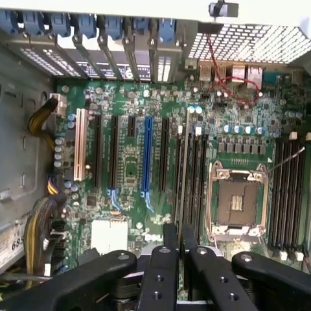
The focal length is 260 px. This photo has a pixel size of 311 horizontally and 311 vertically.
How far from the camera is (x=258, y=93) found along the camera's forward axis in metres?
0.311

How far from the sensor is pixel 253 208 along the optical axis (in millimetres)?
320

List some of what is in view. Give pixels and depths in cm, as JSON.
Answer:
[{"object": "ram", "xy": [183, 168], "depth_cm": 31.2}, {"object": "socket", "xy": [236, 201], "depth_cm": 31.9}]

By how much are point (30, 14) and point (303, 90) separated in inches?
12.06

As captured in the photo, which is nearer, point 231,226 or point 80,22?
point 80,22

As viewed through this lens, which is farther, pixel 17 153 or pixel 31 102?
pixel 31 102

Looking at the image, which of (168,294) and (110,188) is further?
(110,188)

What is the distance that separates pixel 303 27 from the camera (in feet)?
0.575

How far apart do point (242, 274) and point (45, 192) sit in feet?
0.893

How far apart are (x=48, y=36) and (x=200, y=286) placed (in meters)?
0.208

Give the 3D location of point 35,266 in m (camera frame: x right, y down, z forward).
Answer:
(-0.116, 0.107, 0.242)

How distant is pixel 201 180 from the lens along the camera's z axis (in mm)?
317

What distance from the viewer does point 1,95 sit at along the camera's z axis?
216 mm

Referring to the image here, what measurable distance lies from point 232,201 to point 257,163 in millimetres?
58

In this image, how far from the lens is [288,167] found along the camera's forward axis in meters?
0.318

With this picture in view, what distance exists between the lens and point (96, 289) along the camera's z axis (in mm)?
88

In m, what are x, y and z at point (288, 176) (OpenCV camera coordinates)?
(0.167, 0.027, 0.319)

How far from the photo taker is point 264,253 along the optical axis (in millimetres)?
318
